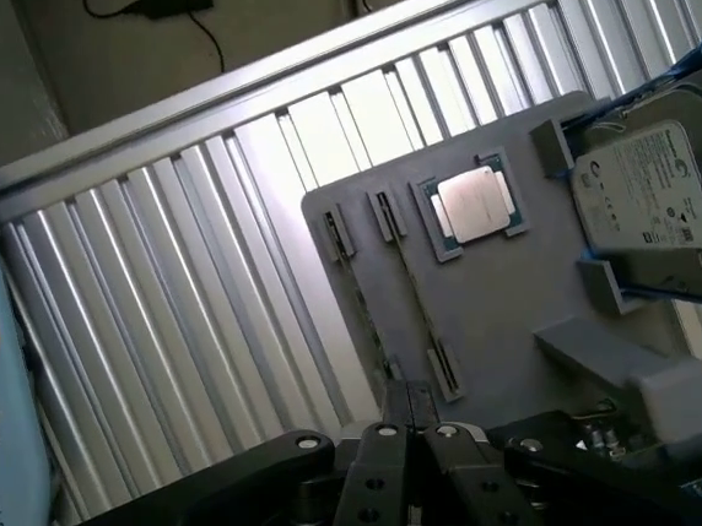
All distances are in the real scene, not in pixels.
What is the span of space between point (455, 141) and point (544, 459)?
25.8 cm

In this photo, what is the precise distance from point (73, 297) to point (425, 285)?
0.810 ft

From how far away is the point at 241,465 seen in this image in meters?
0.093

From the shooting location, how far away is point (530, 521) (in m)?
0.071

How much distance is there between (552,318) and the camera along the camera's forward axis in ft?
1.059

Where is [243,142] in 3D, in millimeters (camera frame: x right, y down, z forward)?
(-74, -83, 334)

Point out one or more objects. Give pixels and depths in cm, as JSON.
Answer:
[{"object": "processor chip", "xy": [475, 201], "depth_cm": 30.7}, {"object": "hard drive", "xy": [655, 183], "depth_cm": 22.6}]

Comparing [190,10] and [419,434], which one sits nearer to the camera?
[419,434]

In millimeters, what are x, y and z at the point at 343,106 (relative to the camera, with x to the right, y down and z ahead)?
(-5, -109, 333)

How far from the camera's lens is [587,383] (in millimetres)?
324

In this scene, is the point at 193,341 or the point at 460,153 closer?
the point at 460,153

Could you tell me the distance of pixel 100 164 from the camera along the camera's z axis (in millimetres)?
339

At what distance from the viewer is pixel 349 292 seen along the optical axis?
0.331 metres

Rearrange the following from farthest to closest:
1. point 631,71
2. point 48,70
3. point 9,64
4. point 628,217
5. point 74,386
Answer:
point 48,70 → point 9,64 → point 74,386 → point 631,71 → point 628,217

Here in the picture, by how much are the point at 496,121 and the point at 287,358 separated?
0.708 ft

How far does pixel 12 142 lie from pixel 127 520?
1.306m

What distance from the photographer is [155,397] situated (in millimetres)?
346

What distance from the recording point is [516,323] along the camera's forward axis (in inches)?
12.74
